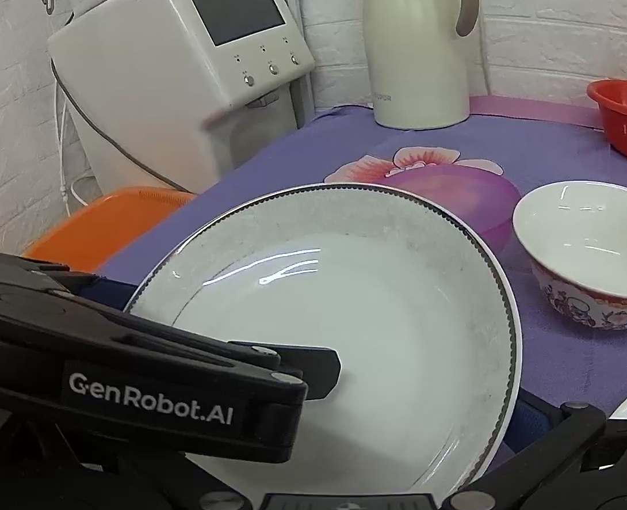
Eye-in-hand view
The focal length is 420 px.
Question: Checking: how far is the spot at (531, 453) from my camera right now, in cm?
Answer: 6.5 cm

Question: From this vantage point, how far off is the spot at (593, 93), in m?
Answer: 0.362 m

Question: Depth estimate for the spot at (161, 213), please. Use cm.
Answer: 69.8 cm

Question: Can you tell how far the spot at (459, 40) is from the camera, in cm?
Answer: 44.9 cm

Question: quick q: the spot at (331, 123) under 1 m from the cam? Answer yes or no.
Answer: yes

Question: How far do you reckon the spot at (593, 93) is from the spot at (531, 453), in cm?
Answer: 44.5 cm

